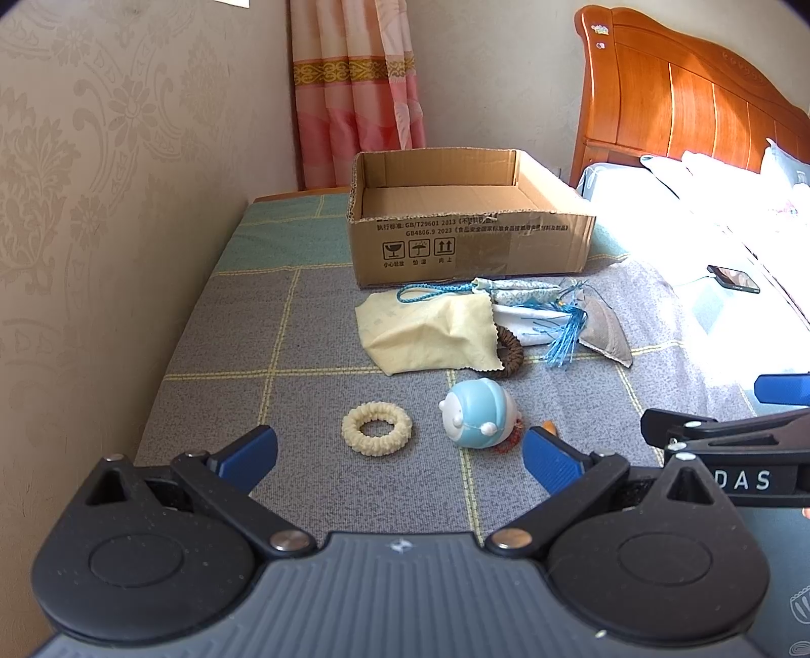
- For grasp planning: is the width of the blue round toy more than 20 mm? True or false?
- true
- What 3D move in camera directions (left/right, up/down, forward/back) takes the blue round toy at x=476, y=412 to the position of the yellow cloth at x=430, y=331?
- left by 22 mm / up by 50 mm / forward by 69 mm
